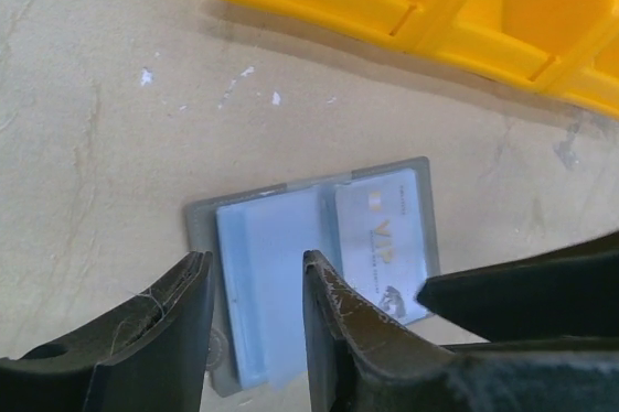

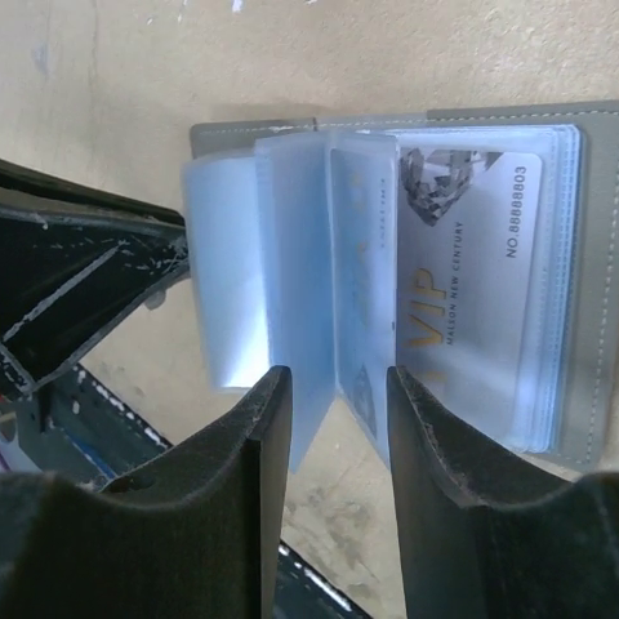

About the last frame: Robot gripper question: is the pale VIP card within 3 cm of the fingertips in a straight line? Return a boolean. false
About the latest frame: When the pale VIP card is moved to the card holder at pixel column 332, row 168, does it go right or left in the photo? left
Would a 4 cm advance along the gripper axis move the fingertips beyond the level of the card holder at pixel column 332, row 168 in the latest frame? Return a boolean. false
